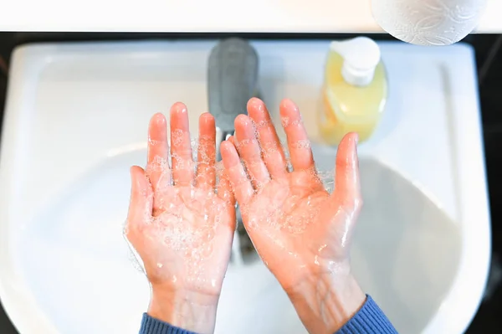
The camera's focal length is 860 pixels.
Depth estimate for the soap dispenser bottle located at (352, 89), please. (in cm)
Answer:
95.5 cm, roughly.
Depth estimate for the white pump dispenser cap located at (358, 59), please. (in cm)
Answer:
92.5 cm, roughly.
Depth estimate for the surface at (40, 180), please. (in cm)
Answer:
100.2 cm, roughly.
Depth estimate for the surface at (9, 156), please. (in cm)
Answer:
100.9 cm, roughly.
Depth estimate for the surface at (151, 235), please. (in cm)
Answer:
92.1 cm, roughly.
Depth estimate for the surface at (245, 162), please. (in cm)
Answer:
95.3 cm, roughly.
